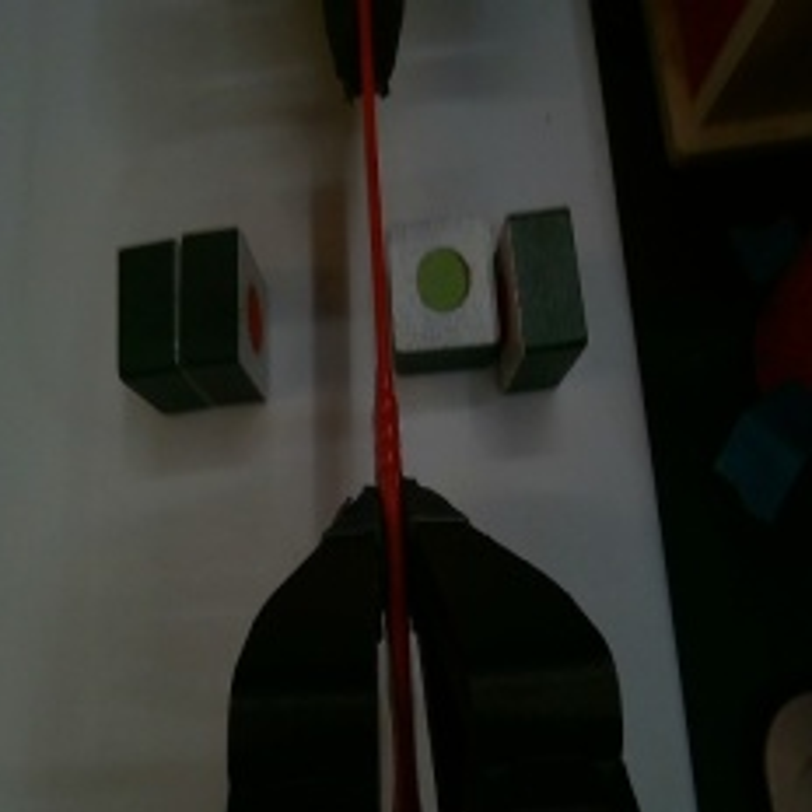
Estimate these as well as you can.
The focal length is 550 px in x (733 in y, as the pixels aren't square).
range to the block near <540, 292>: 7.6 inches.
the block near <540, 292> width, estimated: 1.1 inches.
